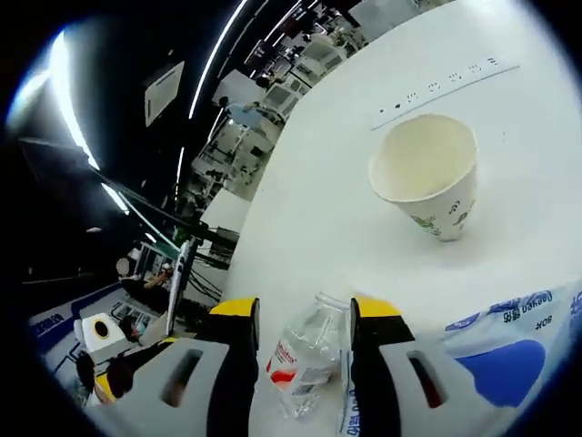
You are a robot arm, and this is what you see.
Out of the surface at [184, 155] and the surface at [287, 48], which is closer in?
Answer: surface at [287, 48]
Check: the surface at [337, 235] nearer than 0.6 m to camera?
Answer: yes
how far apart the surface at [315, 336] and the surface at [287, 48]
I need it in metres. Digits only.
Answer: 3.75
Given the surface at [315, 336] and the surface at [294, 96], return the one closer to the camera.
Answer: surface at [315, 336]
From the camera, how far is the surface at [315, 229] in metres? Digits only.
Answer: 0.28
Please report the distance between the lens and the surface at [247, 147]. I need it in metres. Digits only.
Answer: 4.62
